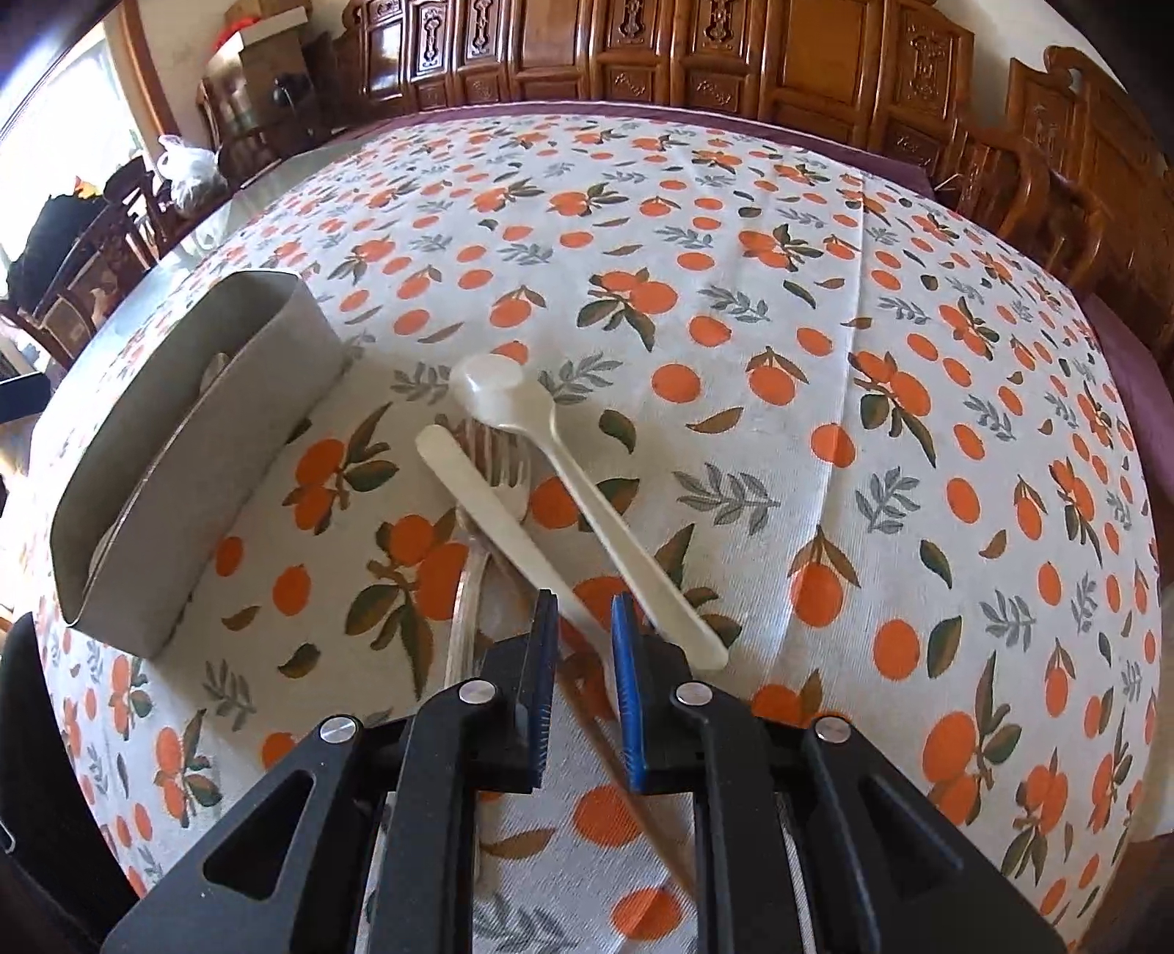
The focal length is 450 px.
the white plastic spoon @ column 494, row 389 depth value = 155 millimeters.
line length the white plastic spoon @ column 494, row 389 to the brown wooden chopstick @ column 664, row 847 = 160 millimeters.
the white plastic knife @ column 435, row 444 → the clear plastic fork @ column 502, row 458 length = 26 millimeters.
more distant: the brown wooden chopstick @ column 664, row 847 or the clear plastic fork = The clear plastic fork.
